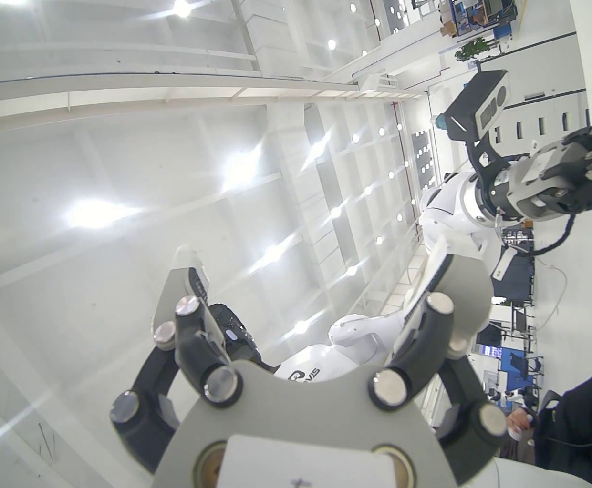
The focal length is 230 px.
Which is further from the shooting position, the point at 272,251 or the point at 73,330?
the point at 272,251

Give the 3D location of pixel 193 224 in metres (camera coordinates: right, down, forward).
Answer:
(-1.168, -0.239, 2.622)

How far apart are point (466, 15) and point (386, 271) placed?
17.561 feet

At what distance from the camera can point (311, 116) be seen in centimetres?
406.6

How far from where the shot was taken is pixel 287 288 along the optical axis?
388.2 cm

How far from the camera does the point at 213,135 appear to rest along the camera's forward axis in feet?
8.961

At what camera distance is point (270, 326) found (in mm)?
3645

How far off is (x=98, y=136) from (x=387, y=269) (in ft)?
19.626

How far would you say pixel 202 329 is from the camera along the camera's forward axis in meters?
0.078

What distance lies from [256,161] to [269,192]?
1.605ft

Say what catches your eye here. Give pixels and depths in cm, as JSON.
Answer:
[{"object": "ceiling", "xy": [132, 133], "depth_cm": 209.2}]

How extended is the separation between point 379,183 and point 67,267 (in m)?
5.772

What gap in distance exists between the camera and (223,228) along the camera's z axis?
2.902m

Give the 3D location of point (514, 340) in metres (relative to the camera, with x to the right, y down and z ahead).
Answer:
(4.044, 1.802, 3.993)

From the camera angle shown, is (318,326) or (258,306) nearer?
(258,306)

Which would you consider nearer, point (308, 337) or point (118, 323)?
point (118, 323)

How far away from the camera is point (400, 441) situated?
0.165 feet

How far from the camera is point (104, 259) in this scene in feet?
6.707
